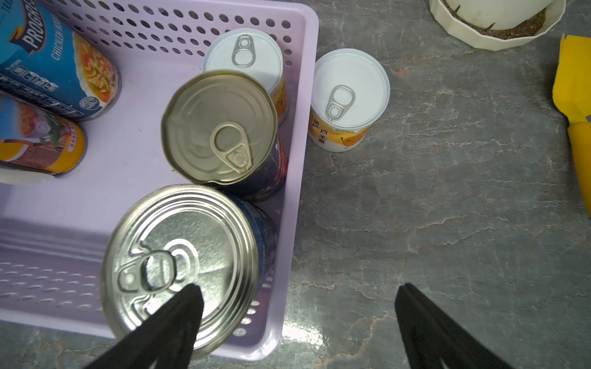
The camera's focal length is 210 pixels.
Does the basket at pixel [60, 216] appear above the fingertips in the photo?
Yep.
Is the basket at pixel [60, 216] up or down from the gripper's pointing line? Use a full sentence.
To aim directly at the basket at pixel [60, 216], the end effector must shift, in its own frame, down.
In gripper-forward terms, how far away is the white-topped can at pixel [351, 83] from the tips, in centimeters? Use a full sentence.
Depth-wise, along the approach, the white-topped can at pixel [351, 83] lies in front of the fingers by 14.5 cm.
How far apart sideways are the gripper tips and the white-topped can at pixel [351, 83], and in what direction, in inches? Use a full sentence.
Taken left-right from the claw, the white-topped can at pixel [351, 83] is located 1.9 in to the right.
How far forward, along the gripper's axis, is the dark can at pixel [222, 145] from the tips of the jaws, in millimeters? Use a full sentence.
For the fingertips to be even with the dark can at pixel [222, 145], the arm must advance 64 mm.
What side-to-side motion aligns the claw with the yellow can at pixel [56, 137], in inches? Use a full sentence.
The side offset from the fingertips to the yellow can at pixel [56, 137] works out to 9.8 in to the left.
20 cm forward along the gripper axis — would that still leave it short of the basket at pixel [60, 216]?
Nope
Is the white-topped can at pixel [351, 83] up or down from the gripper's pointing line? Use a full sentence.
In the end effector's frame, pointing straight at the white-topped can at pixel [351, 83] requires the gripper to move up.
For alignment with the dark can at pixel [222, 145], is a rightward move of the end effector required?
Nope
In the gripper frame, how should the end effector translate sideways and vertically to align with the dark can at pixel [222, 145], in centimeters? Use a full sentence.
The in-plane displacement from the gripper axis to the dark can at pixel [222, 145] amounts to 4.8 cm to the left and 4.7 cm up.
